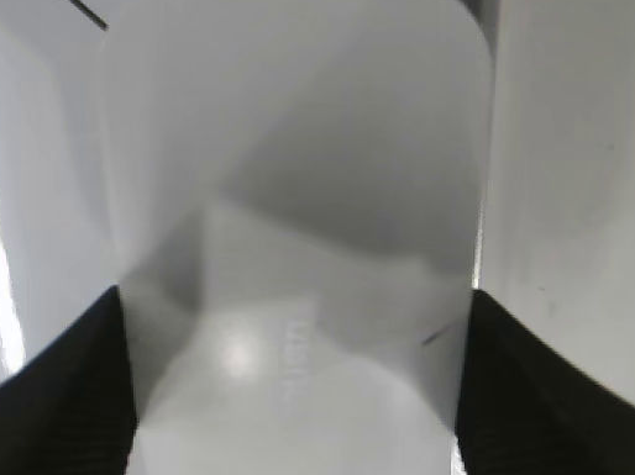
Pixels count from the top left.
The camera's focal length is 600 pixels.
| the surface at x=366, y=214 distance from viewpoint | 0.097 metres |
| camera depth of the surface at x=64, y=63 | 0.170 metres |
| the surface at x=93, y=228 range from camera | 0.190 metres |
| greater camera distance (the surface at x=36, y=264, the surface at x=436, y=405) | the surface at x=36, y=264 |
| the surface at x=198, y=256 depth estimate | 0.099 metres |
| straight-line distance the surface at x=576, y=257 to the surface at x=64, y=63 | 0.164 metres |
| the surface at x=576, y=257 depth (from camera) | 0.192 metres |
